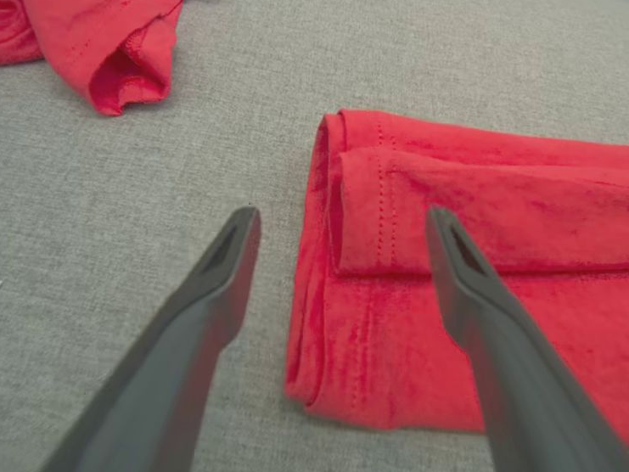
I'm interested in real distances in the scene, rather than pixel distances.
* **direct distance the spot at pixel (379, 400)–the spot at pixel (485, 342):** 0.061 metres
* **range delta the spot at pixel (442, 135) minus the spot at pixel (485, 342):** 0.078 metres
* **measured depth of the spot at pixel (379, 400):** 0.125 metres
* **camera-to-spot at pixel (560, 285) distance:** 0.149 metres
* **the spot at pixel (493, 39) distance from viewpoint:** 0.249 metres
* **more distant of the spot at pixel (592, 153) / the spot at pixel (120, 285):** the spot at pixel (592, 153)
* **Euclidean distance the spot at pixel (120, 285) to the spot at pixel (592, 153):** 0.193 metres
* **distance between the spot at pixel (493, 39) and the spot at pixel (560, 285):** 0.178 metres
